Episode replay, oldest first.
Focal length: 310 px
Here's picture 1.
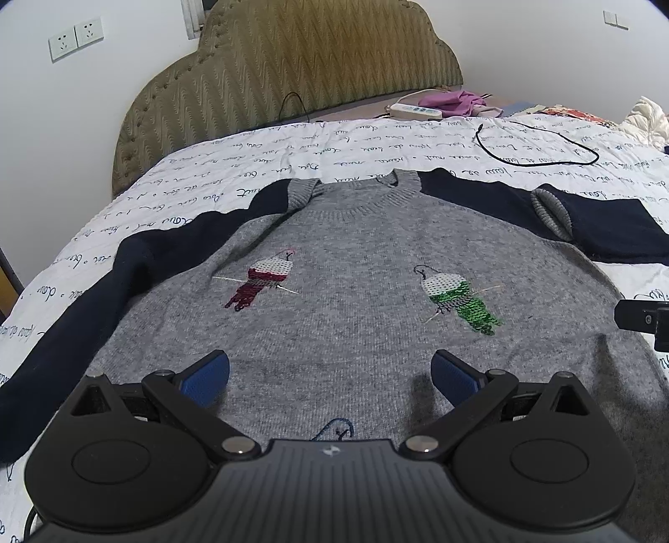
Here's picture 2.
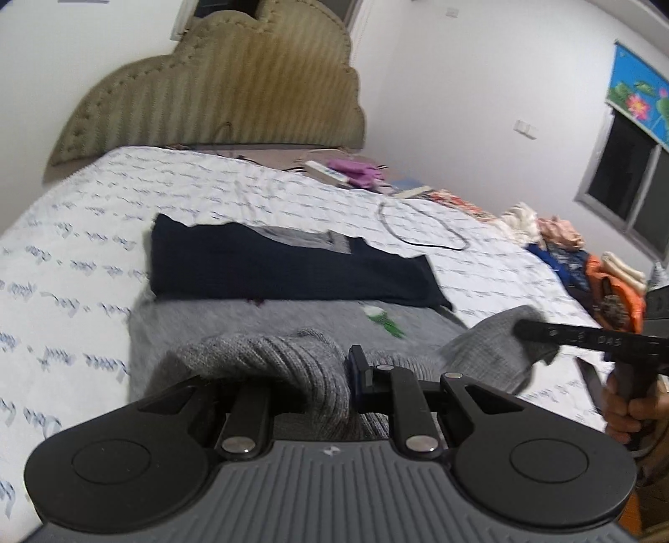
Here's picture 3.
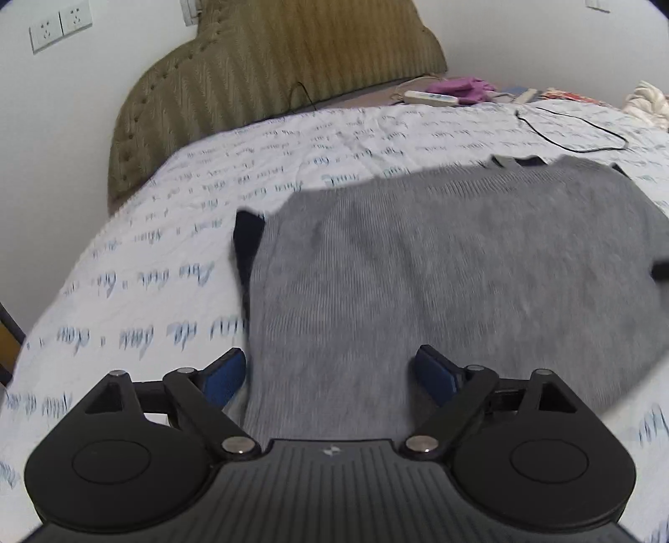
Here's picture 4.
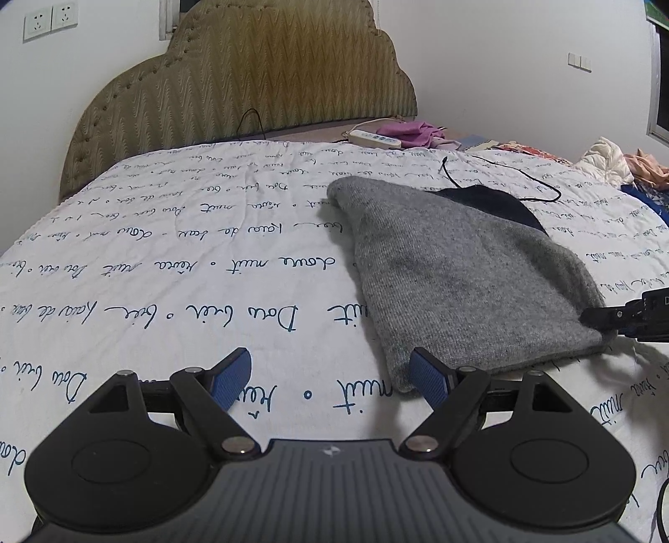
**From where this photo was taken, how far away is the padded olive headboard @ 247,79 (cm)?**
90.2

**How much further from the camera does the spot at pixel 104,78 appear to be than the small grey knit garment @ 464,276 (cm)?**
35.7

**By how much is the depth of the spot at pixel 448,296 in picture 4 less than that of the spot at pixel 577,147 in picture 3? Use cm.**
17.2

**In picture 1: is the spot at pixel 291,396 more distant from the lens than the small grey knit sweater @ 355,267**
no

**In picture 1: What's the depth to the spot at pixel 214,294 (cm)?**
23.5

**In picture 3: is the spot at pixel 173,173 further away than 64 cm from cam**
no

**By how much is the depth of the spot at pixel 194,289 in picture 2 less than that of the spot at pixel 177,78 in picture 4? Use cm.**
40.7

